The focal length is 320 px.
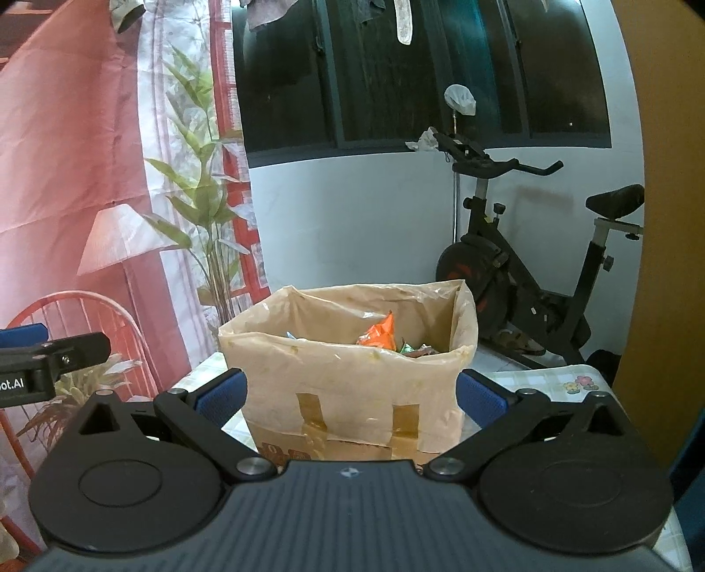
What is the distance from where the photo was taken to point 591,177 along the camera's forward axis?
1.003m

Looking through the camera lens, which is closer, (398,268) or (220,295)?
(220,295)

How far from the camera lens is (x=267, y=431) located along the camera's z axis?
1.344 feet

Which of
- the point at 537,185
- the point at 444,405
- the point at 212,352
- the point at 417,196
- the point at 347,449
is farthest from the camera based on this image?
the point at 417,196

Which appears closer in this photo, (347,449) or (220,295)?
(347,449)

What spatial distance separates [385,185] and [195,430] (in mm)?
1548

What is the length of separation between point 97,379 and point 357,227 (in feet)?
3.971

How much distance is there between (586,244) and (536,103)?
72.5cm

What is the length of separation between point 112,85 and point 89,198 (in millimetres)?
266

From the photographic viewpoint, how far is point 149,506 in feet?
0.128

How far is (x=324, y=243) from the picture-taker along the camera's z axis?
55.81 inches

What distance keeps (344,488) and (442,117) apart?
2.028 m

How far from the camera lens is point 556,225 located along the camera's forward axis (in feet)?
4.014

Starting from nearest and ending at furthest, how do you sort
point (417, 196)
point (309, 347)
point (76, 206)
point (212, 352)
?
point (309, 347)
point (76, 206)
point (212, 352)
point (417, 196)

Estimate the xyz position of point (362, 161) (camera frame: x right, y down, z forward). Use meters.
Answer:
(0.061, -0.593, 1.425)

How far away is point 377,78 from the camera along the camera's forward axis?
1.541 meters

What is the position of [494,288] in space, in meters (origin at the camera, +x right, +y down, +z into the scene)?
(0.631, -0.009, 1.346)

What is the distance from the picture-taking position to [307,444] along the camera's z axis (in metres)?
0.388

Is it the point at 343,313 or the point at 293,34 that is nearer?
the point at 343,313

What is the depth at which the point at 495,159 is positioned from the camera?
1.417 metres

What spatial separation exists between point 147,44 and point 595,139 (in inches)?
61.57

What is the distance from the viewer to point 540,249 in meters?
1.331

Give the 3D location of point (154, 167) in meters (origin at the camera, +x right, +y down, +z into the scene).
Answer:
(-0.450, -0.286, 0.626)
